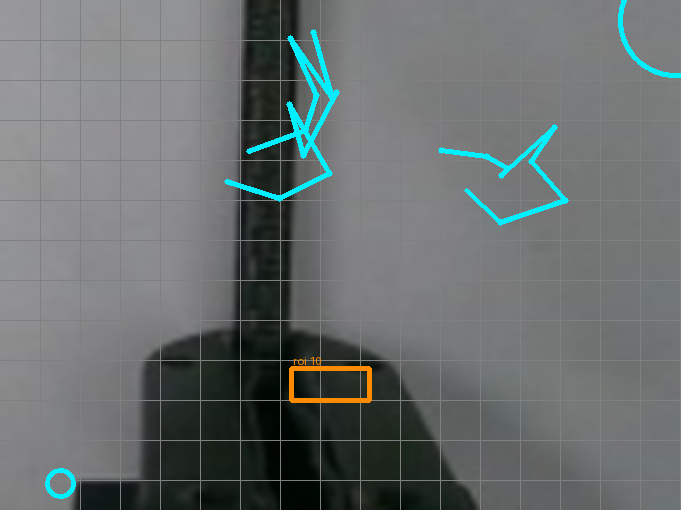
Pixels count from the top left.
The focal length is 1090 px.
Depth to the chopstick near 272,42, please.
10.9 centimetres

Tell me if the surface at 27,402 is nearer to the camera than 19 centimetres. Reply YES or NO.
YES

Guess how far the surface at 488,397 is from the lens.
11.3 centimetres

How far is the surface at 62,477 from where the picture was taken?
10.7 centimetres

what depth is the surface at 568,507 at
11.5 centimetres

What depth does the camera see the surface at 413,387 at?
11.2 centimetres

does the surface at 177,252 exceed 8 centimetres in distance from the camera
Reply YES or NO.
YES

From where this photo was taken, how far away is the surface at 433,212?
11.2 centimetres

